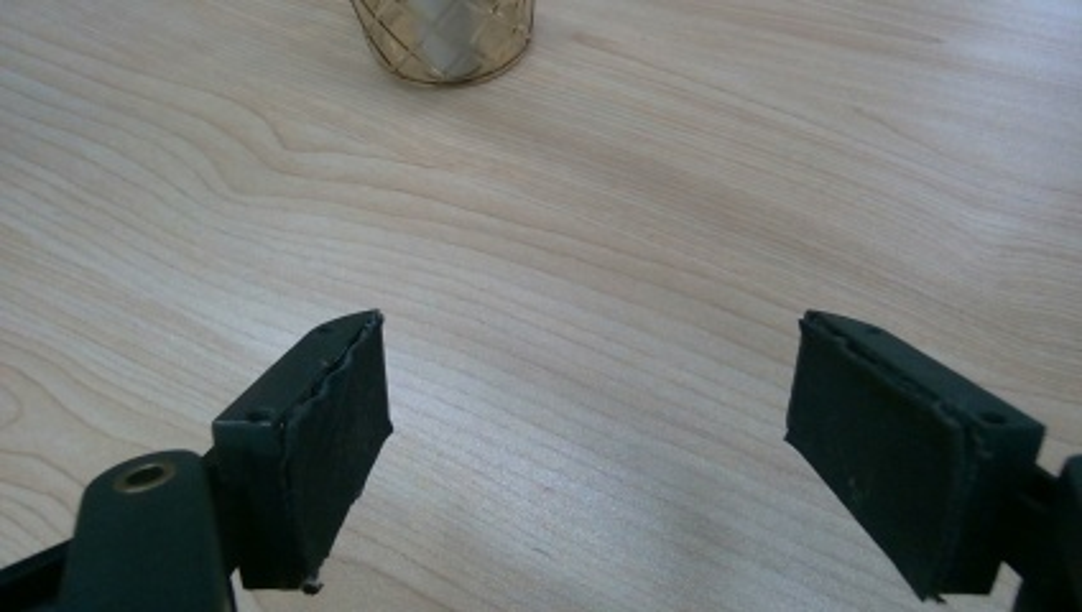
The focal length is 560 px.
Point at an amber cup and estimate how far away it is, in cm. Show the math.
Pixel: (440, 39)
Opposite edges: (371, 43), (529, 43)
Size in the image = 529 - 371 = 158 px
Physical size: about 6.3 cm
Distance from the camera = focal length * physical size / size in the image = 560 * 6.3 / 158 = 22.3 cm
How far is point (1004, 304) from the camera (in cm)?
16.5
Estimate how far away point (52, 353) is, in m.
0.167
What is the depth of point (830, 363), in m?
0.086
